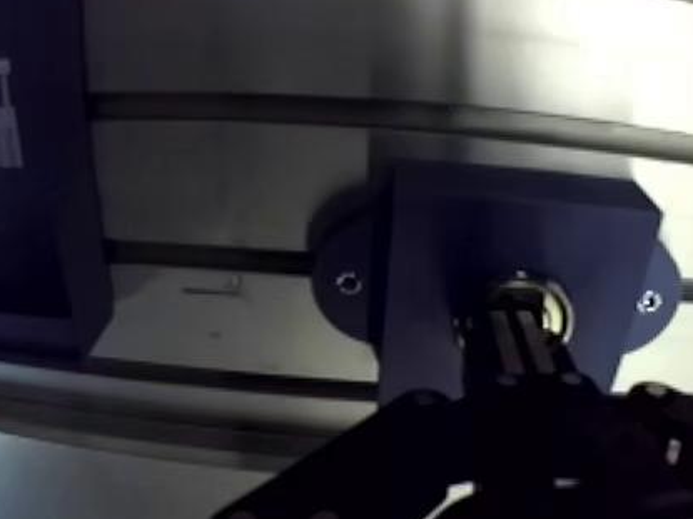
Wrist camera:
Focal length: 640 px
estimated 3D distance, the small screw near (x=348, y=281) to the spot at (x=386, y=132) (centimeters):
4.6
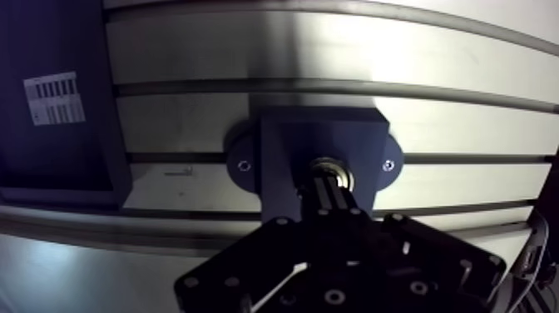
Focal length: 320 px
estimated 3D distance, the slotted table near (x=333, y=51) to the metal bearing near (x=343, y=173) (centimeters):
7.2
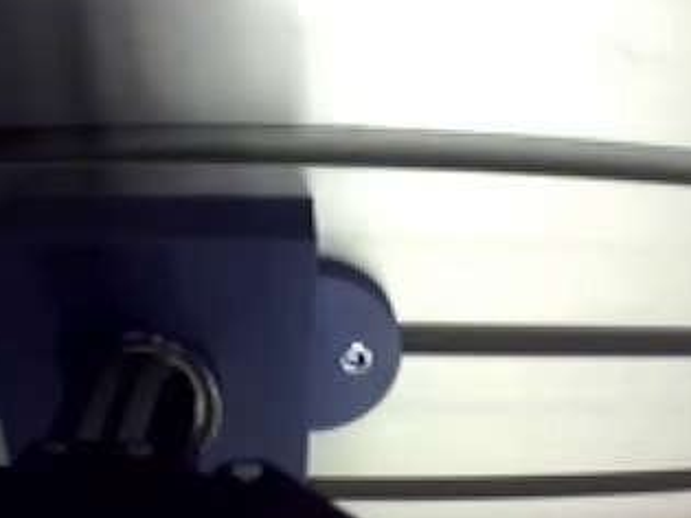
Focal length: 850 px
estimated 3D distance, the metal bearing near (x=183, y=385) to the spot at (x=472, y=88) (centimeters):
9.1
